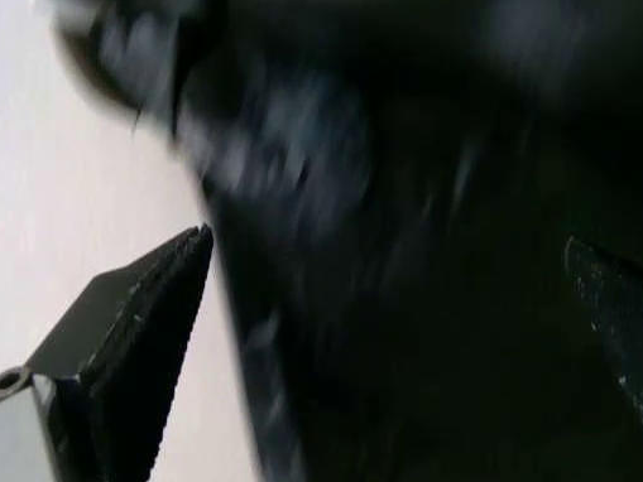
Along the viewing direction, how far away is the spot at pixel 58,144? 20.4 centimetres
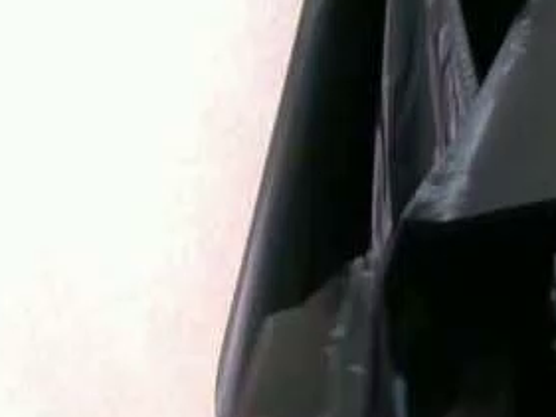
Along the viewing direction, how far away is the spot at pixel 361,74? 17.7 centimetres
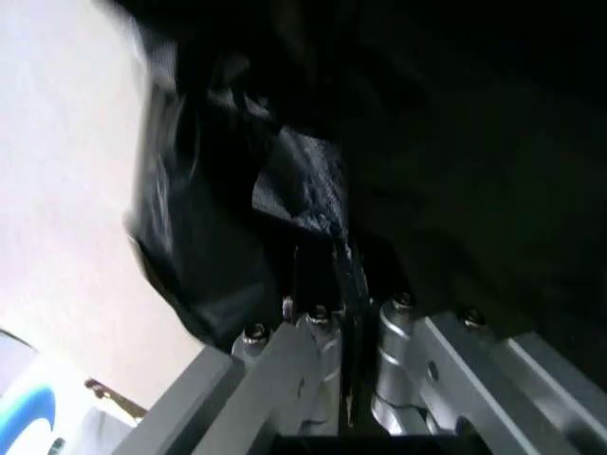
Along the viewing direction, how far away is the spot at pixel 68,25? 21.9 centimetres
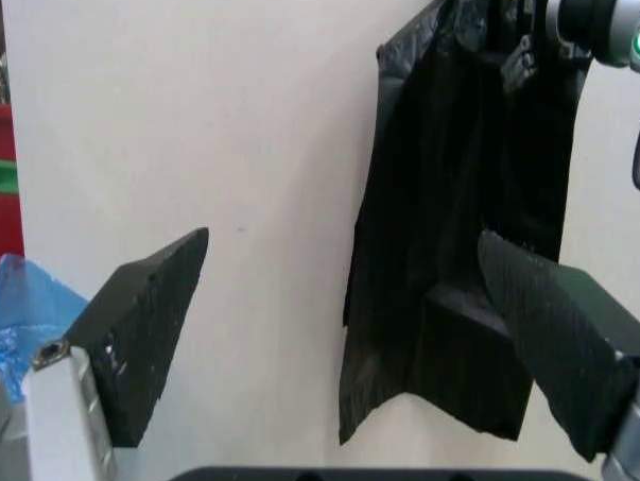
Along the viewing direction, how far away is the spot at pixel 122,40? 40.1 centimetres
